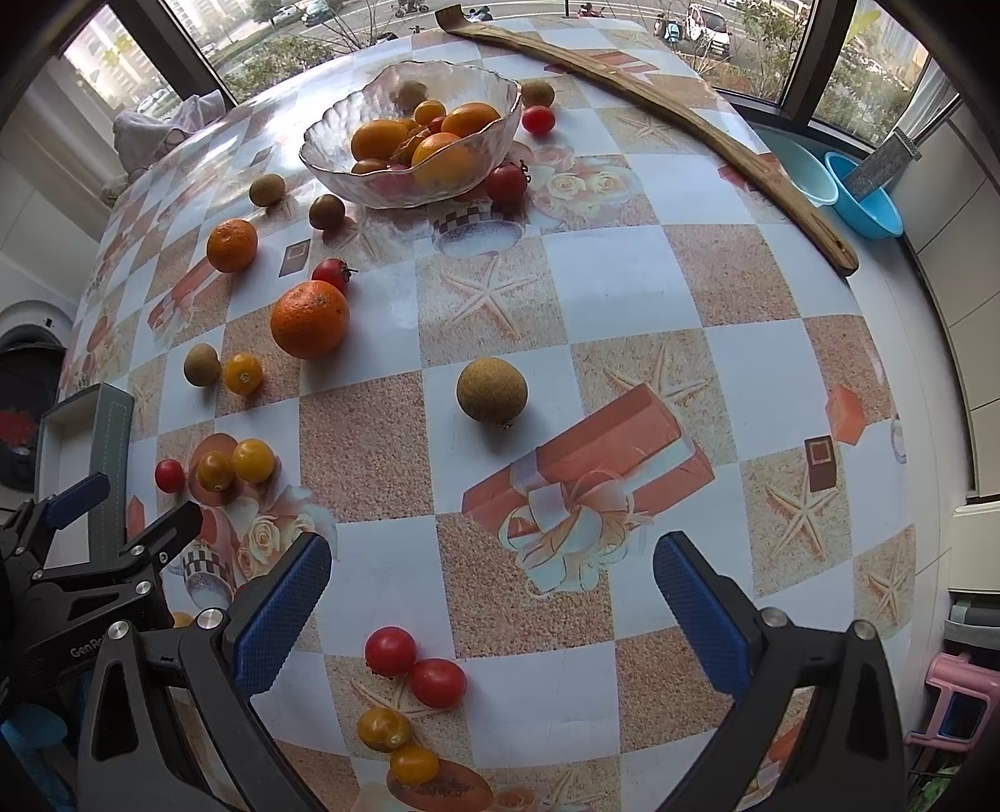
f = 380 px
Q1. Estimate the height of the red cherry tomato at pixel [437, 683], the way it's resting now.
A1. 0.7 in.

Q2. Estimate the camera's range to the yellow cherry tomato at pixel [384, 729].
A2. 4.7 in.

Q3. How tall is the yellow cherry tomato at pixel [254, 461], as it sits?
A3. 0.7 in.

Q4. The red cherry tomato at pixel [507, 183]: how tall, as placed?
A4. 0.7 in.

